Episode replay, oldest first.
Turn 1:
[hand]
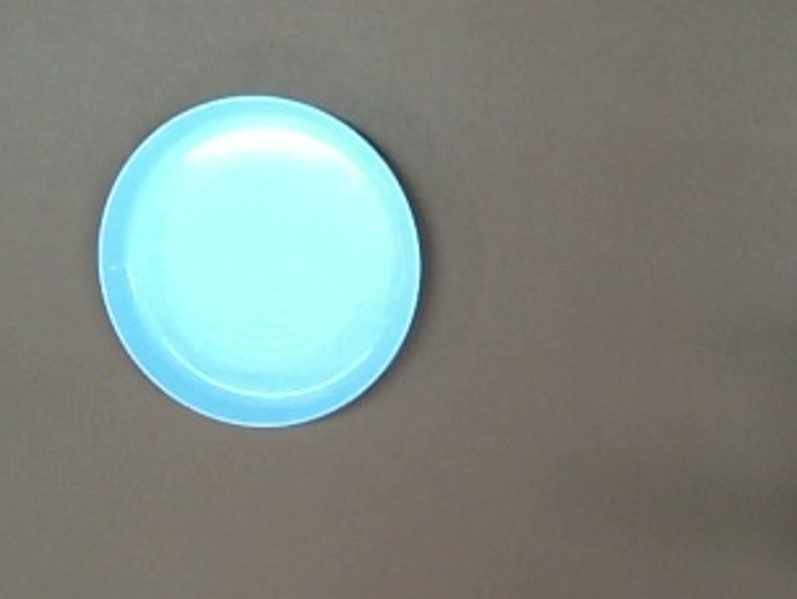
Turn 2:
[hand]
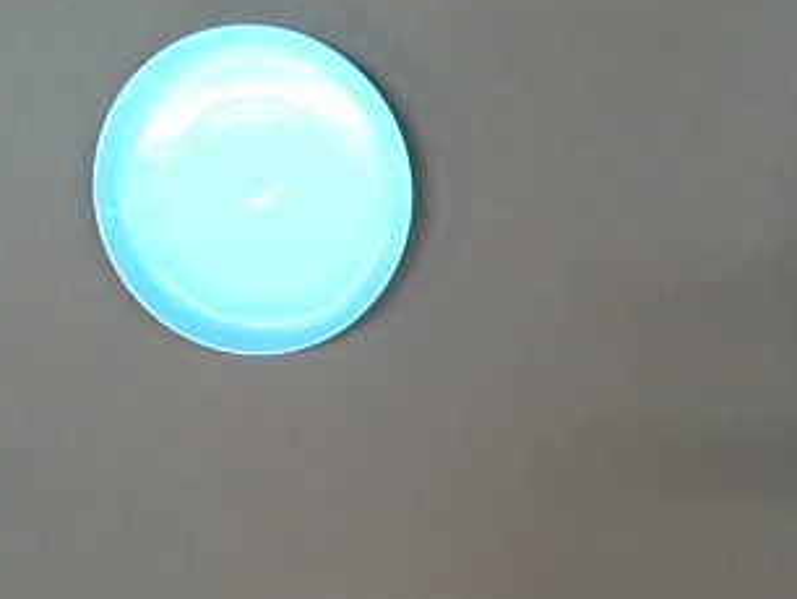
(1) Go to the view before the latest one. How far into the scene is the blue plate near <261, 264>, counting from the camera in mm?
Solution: I'd estimate 582mm.
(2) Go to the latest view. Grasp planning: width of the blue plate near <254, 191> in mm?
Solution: Looks like 187mm.
